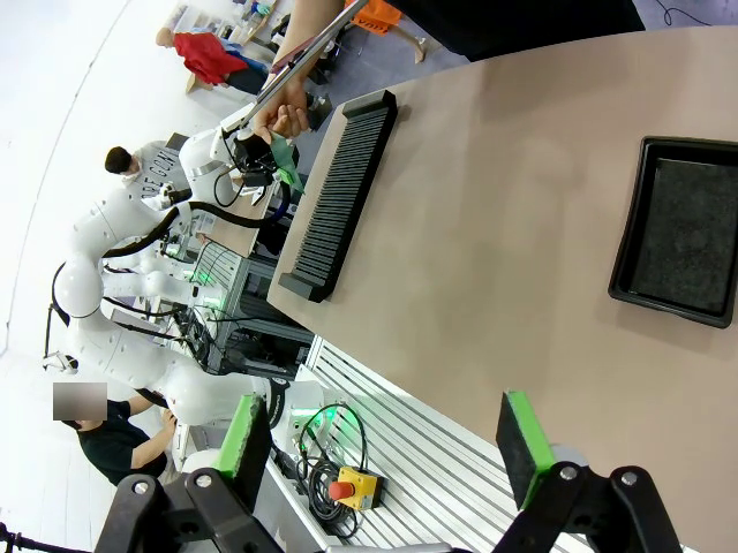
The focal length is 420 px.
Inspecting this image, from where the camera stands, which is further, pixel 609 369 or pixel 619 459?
pixel 609 369

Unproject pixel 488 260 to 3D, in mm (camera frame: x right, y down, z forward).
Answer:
(163, -33, 557)

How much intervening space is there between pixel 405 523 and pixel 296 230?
75.2cm

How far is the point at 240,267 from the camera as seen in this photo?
1.927 m

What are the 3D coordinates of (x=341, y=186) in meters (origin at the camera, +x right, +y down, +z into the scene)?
(-0.064, -0.221, 0.913)

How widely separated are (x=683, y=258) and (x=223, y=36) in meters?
5.087

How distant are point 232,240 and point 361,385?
1.485 m

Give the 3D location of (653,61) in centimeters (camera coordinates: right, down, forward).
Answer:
(37.1, -29.3, 39.5)

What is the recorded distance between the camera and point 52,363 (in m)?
1.983

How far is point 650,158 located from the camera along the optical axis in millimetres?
370

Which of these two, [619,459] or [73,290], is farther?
[73,290]

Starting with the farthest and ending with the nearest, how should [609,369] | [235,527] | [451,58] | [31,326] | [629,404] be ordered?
[31,326] > [451,58] > [609,369] > [629,404] > [235,527]

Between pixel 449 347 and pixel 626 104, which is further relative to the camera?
pixel 449 347

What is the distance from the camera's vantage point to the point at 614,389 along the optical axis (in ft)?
1.214

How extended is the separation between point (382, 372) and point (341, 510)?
42.7cm

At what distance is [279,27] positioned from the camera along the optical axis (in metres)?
3.080

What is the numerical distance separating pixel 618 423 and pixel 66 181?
16.421ft

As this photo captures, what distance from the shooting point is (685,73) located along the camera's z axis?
0.356 meters

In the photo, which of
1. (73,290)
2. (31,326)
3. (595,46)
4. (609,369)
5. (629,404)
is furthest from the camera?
(31,326)

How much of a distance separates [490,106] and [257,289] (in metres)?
2.251

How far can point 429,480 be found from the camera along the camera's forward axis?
0.710 metres

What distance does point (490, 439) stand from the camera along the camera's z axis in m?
0.474

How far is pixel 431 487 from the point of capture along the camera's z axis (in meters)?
0.700
